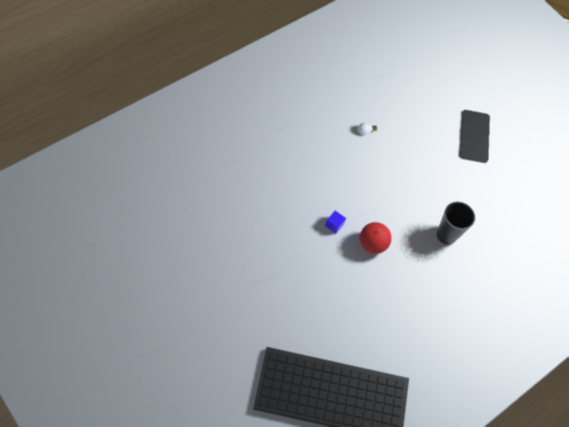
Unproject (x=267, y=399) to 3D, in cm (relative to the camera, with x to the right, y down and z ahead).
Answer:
(-3.4, 37.0, 147.7)

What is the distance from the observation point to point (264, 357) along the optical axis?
1522mm

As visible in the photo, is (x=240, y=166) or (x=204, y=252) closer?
(x=204, y=252)

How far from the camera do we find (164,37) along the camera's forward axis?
2710 mm

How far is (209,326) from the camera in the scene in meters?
1.55

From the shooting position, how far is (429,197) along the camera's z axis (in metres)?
1.75

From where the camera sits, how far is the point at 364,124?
1.79 m

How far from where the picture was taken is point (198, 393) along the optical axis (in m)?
1.49

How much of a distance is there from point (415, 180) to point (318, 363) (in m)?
0.52

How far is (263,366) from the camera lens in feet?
4.96

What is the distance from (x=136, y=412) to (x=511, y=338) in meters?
0.80

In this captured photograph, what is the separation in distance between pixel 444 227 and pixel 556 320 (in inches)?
12.60

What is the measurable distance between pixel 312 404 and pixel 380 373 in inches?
6.17

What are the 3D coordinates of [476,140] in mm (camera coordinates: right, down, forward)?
(471, -178, 1827)

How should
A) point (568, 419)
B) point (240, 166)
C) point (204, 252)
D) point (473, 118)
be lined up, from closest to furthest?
point (204, 252) < point (240, 166) < point (473, 118) < point (568, 419)

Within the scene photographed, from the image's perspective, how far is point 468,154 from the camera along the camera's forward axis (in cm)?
180.6

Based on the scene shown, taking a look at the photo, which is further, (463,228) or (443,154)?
(443,154)
